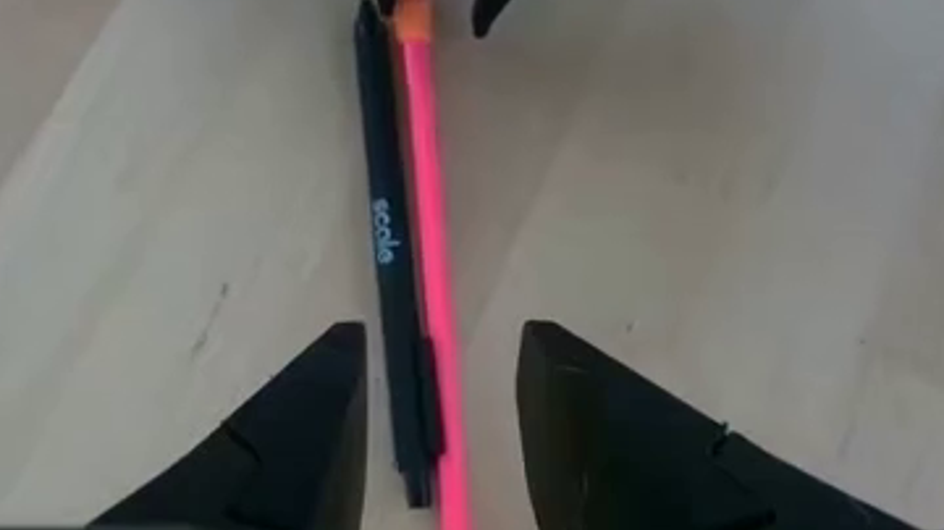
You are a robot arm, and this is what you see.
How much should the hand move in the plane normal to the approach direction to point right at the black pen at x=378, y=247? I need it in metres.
left by 0.007 m / down by 0.029 m
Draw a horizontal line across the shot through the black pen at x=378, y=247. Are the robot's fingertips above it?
no
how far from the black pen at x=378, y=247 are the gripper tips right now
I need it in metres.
0.125 m
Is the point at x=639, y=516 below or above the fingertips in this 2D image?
below
